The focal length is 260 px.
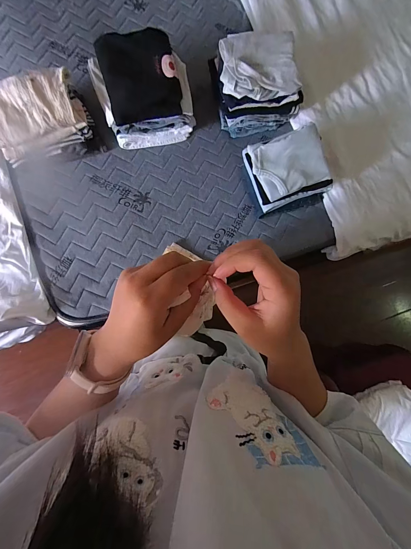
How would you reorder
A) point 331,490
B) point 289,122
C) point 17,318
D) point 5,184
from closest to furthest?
point 331,490 → point 17,318 → point 5,184 → point 289,122

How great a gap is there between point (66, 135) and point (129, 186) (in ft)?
0.713

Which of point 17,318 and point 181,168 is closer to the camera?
point 17,318

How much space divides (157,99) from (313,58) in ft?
2.281

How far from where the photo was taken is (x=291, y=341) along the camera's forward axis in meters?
0.229

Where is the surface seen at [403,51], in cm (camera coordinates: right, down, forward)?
(77.8, -87.5, 102.6)

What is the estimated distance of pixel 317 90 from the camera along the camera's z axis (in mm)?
1038

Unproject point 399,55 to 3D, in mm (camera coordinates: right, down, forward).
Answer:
(761, -859, 1022)

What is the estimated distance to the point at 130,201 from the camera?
852 mm

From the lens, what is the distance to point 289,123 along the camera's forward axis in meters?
0.962

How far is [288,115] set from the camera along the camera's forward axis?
0.907 meters

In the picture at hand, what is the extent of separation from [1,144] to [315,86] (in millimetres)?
1119

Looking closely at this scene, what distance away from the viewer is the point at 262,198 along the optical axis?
80.0 cm

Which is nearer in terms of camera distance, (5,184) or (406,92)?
(5,184)

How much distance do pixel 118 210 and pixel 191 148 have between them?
33.6 centimetres

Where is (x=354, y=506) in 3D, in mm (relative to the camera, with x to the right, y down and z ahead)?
(103, 160, 181)

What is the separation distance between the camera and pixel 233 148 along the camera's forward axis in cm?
93.5

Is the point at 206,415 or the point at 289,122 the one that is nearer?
the point at 206,415

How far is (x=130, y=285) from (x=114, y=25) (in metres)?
1.225

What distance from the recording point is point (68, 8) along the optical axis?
951 millimetres

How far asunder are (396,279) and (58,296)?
1.852 meters

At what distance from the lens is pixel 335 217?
893mm

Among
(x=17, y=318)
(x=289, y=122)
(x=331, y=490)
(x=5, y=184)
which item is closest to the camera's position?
(x=331, y=490)
